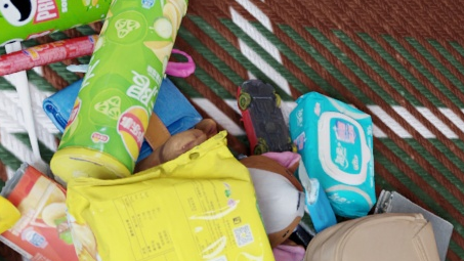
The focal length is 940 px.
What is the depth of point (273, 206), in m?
0.977
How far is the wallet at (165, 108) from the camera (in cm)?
91.7
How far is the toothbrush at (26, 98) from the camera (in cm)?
87.4
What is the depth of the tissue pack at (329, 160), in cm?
103.2
